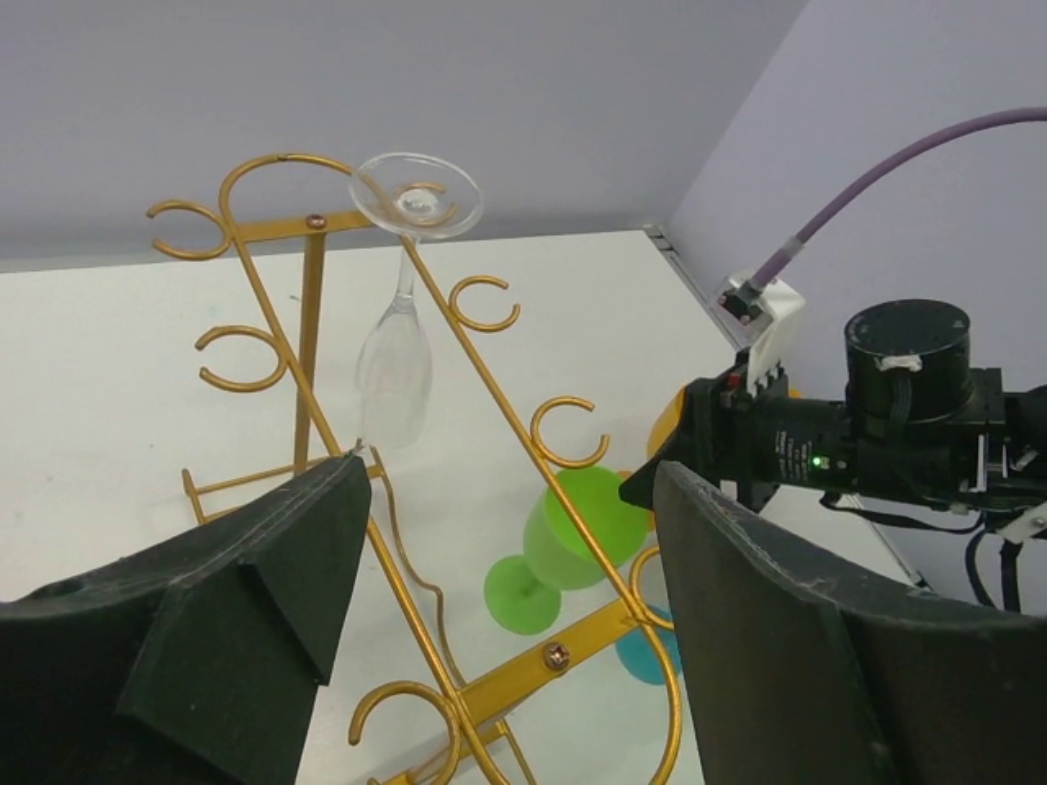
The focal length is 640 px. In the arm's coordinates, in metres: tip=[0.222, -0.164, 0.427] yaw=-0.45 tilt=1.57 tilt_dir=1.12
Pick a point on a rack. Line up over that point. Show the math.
Rack: pixel (475, 707)
Where the gripper would land: (329, 765)
Error right in the picture ≈ 0.022 m
Error up in the picture ≈ -0.028 m (as if seen from straight overhead; perspective puts the point's pixel above the landing spot)
Picture right, in the arm's axes = (cos(yaw), sin(yaw)) = (cos(-0.45), sin(-0.45)) = (0.900, -0.435)
Picture up, in the arm's axes = (-sin(yaw), cos(yaw)) = (0.435, 0.900)
Move = error right × picture right + error up × picture up = 0.022 × (0.900, -0.435) + (-0.028) × (0.435, 0.900) = (0.008, -0.035) m
Goal = tip + move = (0.222, -0.164) + (0.008, -0.035) = (0.230, -0.199) m
Length of the move = √(0.008² + (-0.035)²) = 0.036 m
Lined up before the move (within 0.02 m)? 0.036 ≥ 0.02, so no
